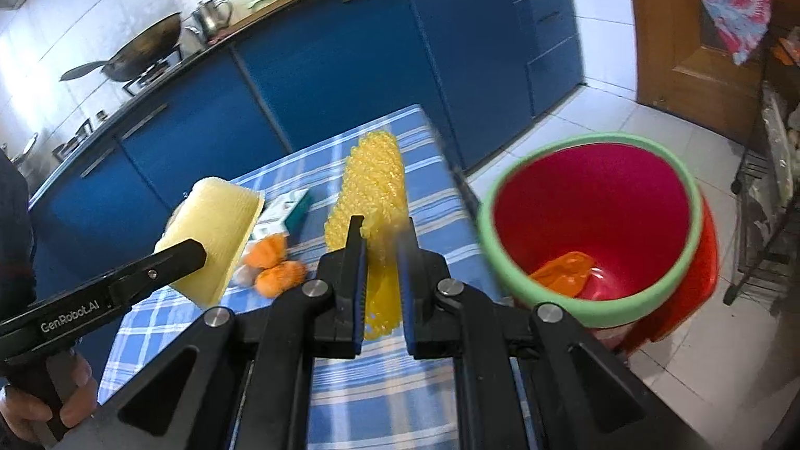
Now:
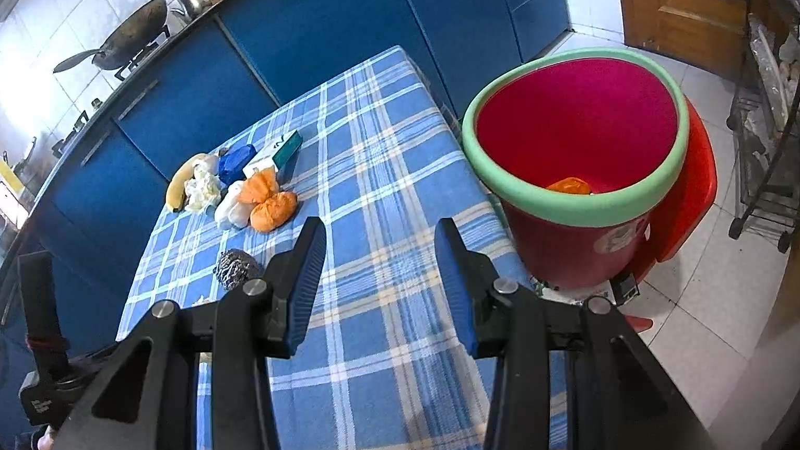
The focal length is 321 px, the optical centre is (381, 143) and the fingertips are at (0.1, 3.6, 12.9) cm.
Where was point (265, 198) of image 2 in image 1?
[272, 264]
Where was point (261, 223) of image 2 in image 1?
[268, 289]
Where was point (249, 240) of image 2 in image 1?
[253, 300]
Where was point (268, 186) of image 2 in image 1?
[277, 253]
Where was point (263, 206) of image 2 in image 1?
[271, 273]
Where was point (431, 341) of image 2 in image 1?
[437, 431]
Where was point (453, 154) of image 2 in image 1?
[470, 247]
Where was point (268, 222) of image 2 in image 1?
[274, 290]
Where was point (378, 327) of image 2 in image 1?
[384, 413]
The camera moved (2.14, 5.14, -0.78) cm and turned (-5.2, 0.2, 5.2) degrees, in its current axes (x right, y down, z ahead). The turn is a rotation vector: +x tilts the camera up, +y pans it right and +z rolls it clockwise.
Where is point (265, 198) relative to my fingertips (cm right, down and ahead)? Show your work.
Match in image 1: (272, 264)
Lens distortion: too large to triangulate
Depth ≈ 33.2 cm
Right of the camera ≈ -12.8 cm
Down from the camera ≈ 6.0 cm
From the fingertips = (right, down, depth) − fingertips = (-12.8, 6.0, 33.2) − (0.1, 3.6, 12.9) = (-12.9, 2.4, 20.3) cm
Would the fingertips close on that exact spot? no
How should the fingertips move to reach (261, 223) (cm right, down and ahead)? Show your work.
Match in image 1: (268, 289)
Lens distortion: too large to triangulate
Depth ≈ 32.0 cm
Right of the camera ≈ -12.8 cm
Down from the camera ≈ 8.5 cm
From the fingertips = (right, down, depth) − fingertips = (-12.8, 8.5, 32.0) − (0.1, 3.6, 12.9) = (-12.9, 4.9, 19.1) cm
Would the fingertips close on that exact spot? no
